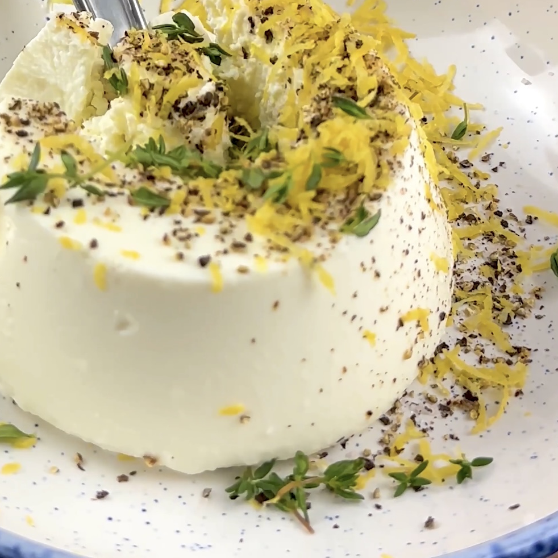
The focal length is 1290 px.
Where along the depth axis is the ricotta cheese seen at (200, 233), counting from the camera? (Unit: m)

Along the camera's viewing axis, the ricotta cheese seen at (200, 233) is 0.24 m out.

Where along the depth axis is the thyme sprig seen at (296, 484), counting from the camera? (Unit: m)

Along the camera's viewing axis, the thyme sprig seen at (296, 484) is 0.25 m out.

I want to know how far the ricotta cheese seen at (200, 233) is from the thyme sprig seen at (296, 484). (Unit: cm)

The straight-line distance between the ricotta cheese seen at (200, 233) and the thyme sprig seen at (296, 484) is 5 cm.

